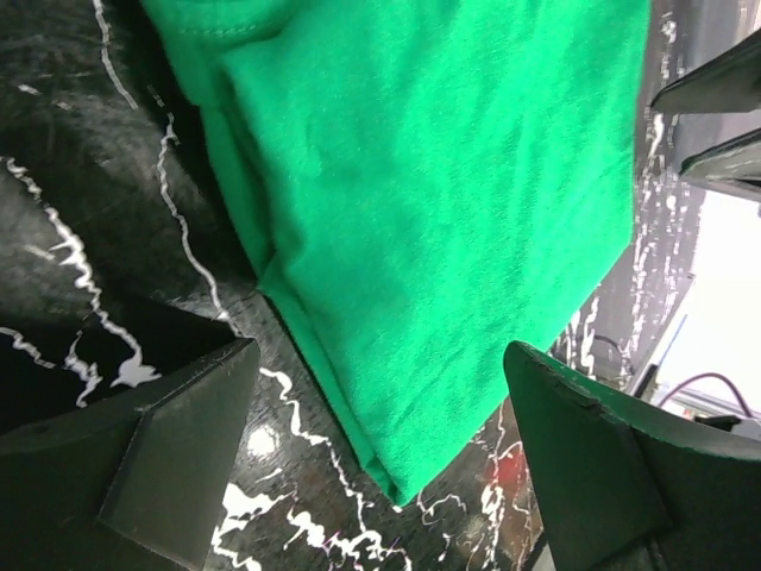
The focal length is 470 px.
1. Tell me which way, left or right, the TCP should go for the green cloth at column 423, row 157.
Right.
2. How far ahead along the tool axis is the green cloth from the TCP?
About 5.6 cm.
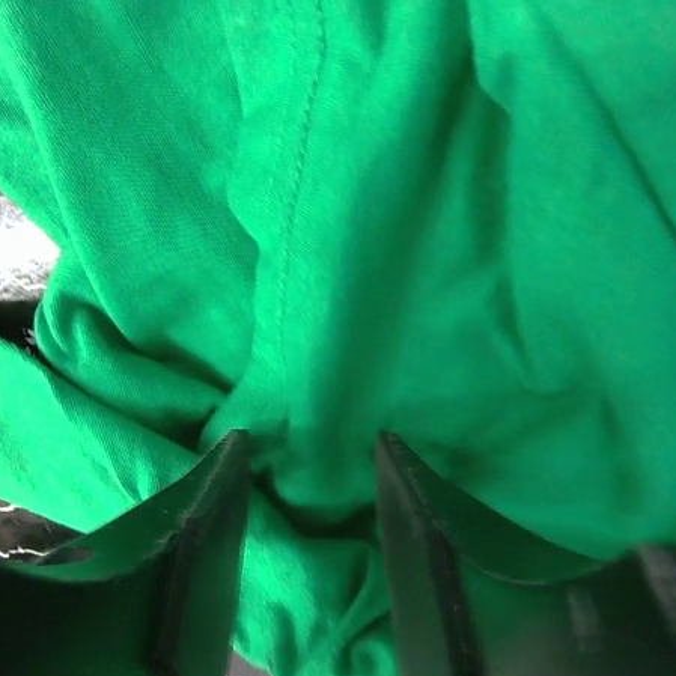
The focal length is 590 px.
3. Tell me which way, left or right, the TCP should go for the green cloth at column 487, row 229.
Right.
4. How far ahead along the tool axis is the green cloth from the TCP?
About 1.1 cm.
